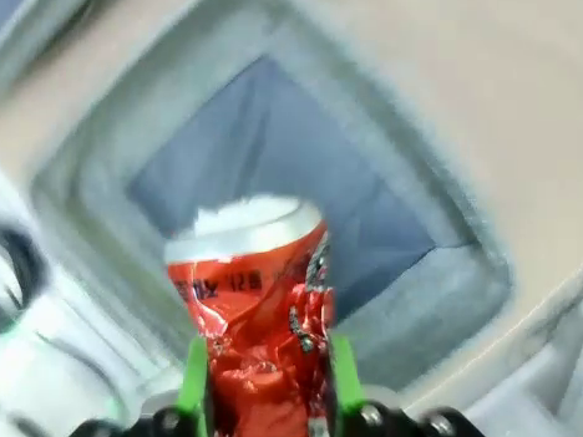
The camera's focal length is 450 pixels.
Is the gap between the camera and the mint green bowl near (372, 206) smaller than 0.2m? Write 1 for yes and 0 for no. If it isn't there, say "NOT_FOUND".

NOT_FOUND

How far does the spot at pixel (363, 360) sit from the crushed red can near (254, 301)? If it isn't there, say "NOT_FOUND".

0.236m

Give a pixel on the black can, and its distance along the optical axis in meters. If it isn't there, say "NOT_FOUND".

NOT_FOUND

